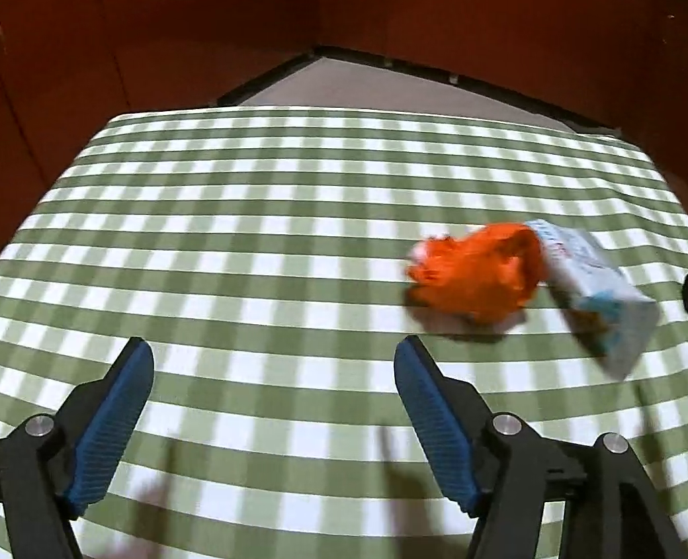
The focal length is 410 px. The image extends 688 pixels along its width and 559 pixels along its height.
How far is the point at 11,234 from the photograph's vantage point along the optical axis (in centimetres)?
84.6

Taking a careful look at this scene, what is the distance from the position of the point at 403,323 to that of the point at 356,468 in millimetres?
67

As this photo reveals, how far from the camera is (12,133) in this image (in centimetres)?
71.5

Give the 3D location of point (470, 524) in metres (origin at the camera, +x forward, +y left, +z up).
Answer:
(0.121, -0.048, -0.087)

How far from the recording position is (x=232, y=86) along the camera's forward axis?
137.0 cm

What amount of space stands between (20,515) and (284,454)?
102 millimetres

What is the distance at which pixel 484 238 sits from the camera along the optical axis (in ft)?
0.526

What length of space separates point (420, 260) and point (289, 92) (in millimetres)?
1555

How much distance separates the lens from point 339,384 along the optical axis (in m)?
0.158

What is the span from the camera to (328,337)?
172mm

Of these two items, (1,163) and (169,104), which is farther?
(169,104)

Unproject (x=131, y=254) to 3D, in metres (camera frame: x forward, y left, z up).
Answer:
(0.198, 0.113, 0.012)

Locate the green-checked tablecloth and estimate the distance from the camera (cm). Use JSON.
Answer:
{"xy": [275, 223], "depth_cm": 21.6}

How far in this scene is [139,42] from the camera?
92.8 cm

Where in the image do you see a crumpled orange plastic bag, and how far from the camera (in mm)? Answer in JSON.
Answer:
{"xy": [477, 276], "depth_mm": 156}

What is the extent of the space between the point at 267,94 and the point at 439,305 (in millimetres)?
1573

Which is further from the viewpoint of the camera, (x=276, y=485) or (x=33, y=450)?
(x=276, y=485)

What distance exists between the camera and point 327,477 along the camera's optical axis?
0.438 ft

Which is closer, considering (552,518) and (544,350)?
(552,518)
